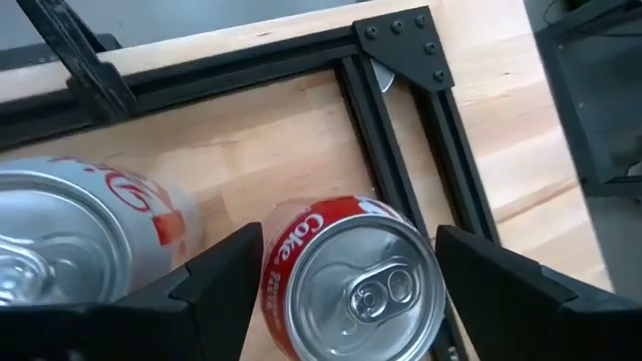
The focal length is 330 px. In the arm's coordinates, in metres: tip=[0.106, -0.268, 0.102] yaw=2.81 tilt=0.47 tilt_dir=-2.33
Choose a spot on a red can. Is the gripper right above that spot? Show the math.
Red can: at (357, 286)
Spot straight below the gripper: (358, 235)
Error right in the picture ~ -0.002 m
Error up in the picture ~ -0.016 m
Picture right, in the arm's axes = (cos(yaw), sin(yaw)) = (cos(2.81), sin(2.81)) = (-0.946, 0.326)
Picture up, in the arm's axes = (-sin(yaw), cos(yaw)) = (-0.326, -0.946)
Move = error right * picture right + error up * picture up = -0.002 * (-0.946, 0.326) + (-0.016) * (-0.326, -0.946) = (0.007, 0.014) m
New position = tip + move = (0.106, -0.268) + (0.007, 0.014) = (0.113, -0.254) m
Length of the move = sqrt(0.007**2 + 0.014**2) = 0.016 m
Lined up (within 0.02 m)? 0.016 < 0.02, so yes
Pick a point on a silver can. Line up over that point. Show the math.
Silver can: at (69, 250)
Spot straight below the gripper: (358, 235)
Error right in the picture ~ -0.081 m
Error up in the picture ~ -0.001 m
Picture right, in the arm's axes = (cos(yaw), sin(yaw)) = (cos(2.81), sin(2.81)) = (-0.946, 0.326)
Picture up, in the arm's axes = (-sin(yaw), cos(yaw)) = (-0.326, -0.946)
Move = error right * picture right + error up * picture up = -0.081 * (-0.946, 0.326) + (-0.001) * (-0.326, -0.946) = (0.077, -0.025) m
New position = tip + move = (0.106, -0.268) + (0.077, -0.025) = (0.183, -0.293) m
Length of the move = sqrt(0.077**2 + (-0.025)**2) = 0.081 m
Already lined up (within 0.02 m)? 0.081 >= 0.02, so no
